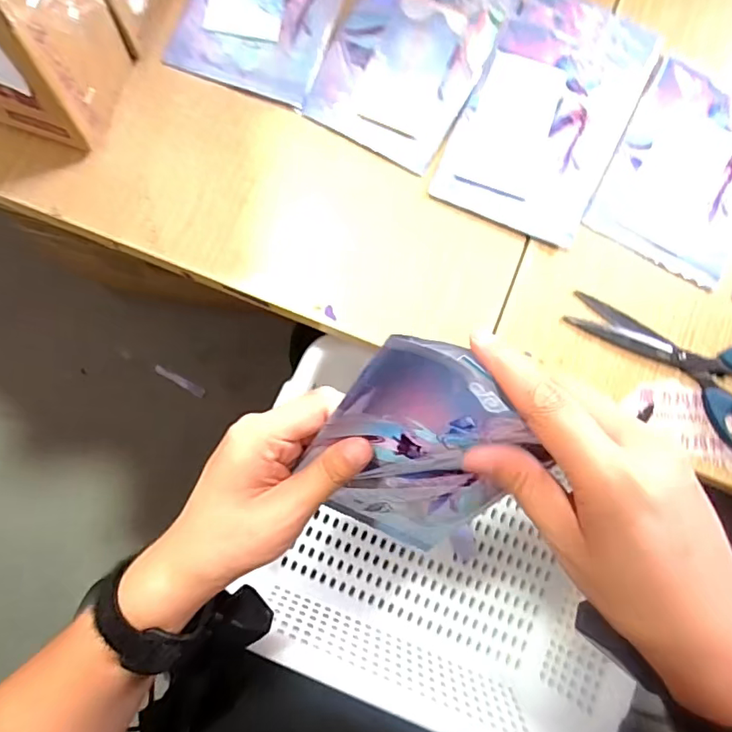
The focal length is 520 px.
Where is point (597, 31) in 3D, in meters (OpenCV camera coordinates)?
(0.197, -0.283, 0.454)

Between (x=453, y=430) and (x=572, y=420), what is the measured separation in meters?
0.06

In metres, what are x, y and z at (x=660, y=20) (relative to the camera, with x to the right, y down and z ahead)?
(0.257, -0.300, 0.464)

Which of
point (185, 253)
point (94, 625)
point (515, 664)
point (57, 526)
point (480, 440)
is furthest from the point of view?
point (57, 526)

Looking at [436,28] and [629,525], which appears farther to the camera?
[436,28]

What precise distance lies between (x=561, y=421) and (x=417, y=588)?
0.35 m

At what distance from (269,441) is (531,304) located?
241mm

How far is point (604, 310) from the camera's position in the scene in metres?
0.41

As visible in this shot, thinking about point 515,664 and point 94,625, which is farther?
point 515,664

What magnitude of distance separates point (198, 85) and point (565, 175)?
304 mm

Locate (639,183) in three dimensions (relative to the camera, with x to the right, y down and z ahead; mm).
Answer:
(225, -150, 431)

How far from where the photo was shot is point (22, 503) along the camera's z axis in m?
1.09

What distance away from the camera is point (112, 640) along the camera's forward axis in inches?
11.65

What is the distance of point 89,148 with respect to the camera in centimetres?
42.2

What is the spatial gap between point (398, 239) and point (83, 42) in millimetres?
255

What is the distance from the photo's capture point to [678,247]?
42.2 cm

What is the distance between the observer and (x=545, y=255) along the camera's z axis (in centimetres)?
41.8

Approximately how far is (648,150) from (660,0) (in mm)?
150

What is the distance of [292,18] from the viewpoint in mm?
456

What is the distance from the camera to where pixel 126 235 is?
417mm

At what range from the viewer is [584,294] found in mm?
412

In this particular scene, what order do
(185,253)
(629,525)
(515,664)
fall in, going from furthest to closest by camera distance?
1. (515,664)
2. (185,253)
3. (629,525)

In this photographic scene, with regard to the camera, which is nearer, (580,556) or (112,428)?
(580,556)
